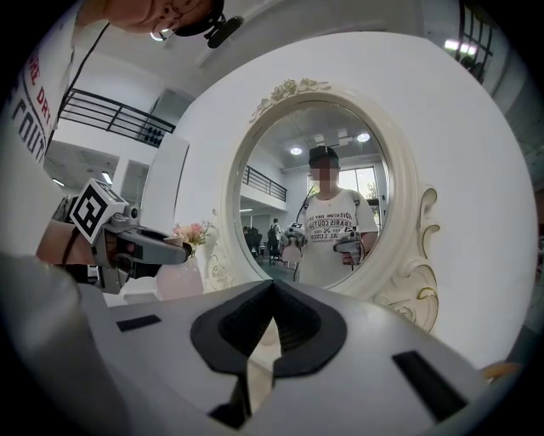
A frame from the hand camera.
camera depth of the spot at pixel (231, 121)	563 mm
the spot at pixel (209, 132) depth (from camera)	738 mm
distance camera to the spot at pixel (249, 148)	458 mm
